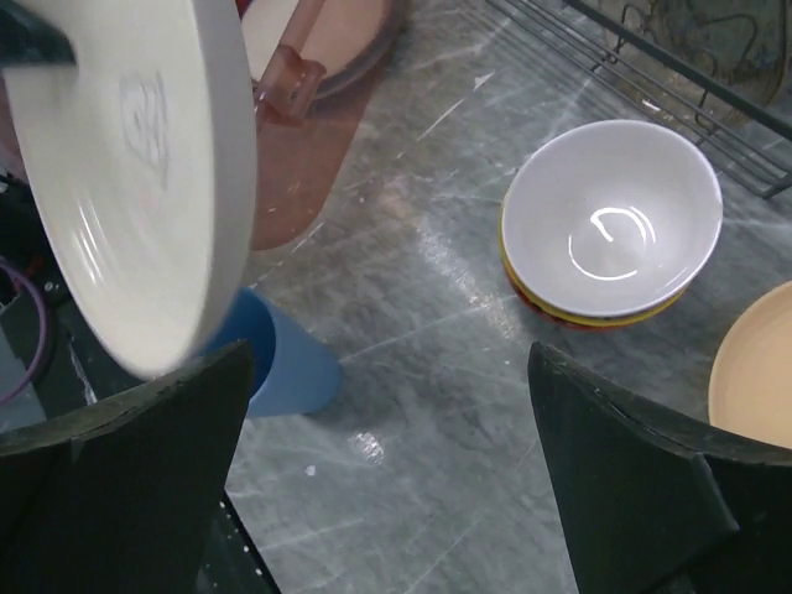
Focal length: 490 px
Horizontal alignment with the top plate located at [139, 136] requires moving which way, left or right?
Left
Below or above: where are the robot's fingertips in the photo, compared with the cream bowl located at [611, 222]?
Below
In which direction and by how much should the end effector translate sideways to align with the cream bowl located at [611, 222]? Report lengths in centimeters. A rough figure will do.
Right: 14 cm
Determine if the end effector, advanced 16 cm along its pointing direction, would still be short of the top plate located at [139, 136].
No
